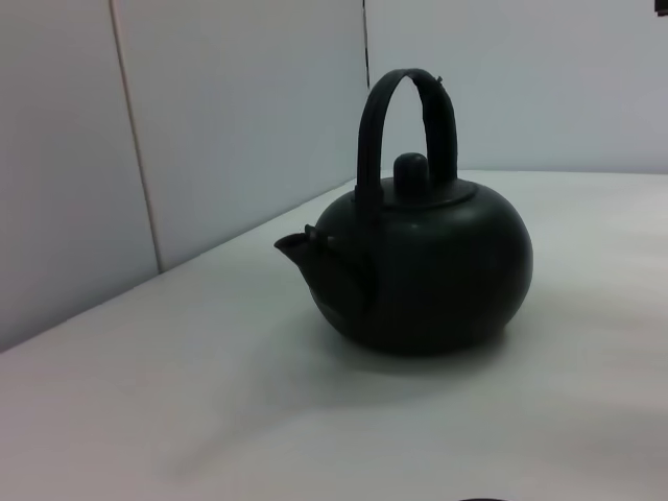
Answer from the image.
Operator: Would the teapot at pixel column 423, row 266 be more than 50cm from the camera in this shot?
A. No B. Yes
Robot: A
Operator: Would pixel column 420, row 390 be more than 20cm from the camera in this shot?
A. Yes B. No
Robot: A
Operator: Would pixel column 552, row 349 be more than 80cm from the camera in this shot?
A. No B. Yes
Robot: A
